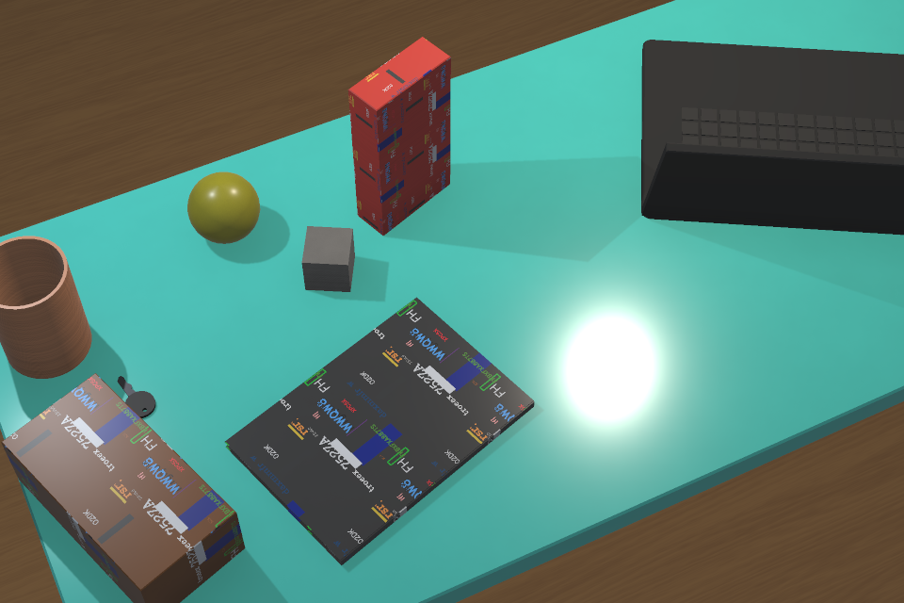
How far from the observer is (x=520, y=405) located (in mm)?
1299

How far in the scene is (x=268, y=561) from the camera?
1.22m

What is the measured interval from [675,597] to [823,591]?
0.21m

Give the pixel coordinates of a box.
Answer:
[401,135]

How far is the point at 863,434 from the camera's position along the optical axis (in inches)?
88.23

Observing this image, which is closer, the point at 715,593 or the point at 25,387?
the point at 25,387

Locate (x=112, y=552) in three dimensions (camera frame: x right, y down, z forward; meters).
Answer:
(-0.261, 0.193, 1.157)

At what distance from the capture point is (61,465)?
120.1cm

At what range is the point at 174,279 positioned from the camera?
4.552ft

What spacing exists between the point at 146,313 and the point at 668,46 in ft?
1.96

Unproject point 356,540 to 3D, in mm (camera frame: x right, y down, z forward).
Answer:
(-78, 194, 1224)

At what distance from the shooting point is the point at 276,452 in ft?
4.17

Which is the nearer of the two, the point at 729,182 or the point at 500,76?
the point at 729,182

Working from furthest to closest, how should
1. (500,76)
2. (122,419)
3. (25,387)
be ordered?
1. (500,76)
2. (25,387)
3. (122,419)

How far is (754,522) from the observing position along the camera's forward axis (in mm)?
2156

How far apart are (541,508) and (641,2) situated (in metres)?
1.71

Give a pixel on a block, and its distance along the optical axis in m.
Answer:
(329, 259), 1.349 m

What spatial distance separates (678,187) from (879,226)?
0.22m

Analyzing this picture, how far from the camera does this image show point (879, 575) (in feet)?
6.92
